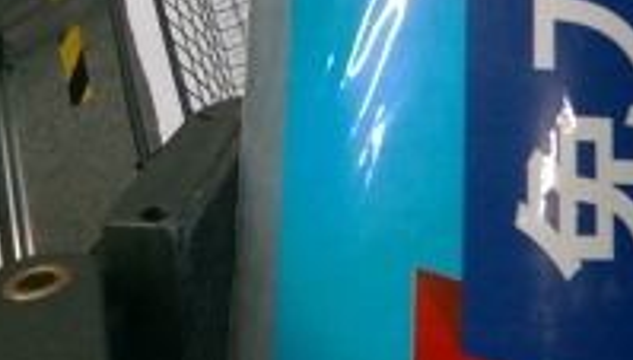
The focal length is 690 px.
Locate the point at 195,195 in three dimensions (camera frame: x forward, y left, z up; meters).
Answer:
(0.077, 0.013, -0.002)

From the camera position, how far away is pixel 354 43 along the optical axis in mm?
68

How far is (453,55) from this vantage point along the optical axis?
6.4 centimetres

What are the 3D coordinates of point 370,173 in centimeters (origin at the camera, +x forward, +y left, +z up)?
(6.6, -0.5, 0.1)

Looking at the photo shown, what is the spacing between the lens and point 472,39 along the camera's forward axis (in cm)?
6.4

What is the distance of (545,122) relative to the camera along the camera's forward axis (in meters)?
0.063

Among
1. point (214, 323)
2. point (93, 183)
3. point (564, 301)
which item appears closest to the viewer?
point (564, 301)

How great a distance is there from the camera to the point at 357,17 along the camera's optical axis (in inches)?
2.66

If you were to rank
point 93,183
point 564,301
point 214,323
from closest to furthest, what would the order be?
point 564,301 → point 214,323 → point 93,183

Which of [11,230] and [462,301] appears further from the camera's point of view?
[11,230]

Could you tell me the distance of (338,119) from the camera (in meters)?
0.068

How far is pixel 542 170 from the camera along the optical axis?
63 mm

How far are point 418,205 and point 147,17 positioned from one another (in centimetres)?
38.6

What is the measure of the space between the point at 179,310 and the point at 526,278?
0.035 meters

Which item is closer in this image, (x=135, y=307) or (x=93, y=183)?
(x=135, y=307)

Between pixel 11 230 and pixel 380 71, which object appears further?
pixel 11 230

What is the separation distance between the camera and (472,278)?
0.208ft

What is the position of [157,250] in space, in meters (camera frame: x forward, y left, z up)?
(0.073, 0.016, -0.007)

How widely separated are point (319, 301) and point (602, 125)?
3.2 cm

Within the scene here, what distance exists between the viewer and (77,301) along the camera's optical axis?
0.225ft

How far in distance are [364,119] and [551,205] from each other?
0.064 feet

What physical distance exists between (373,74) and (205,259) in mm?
29

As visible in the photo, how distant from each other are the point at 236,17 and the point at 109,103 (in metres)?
1.148
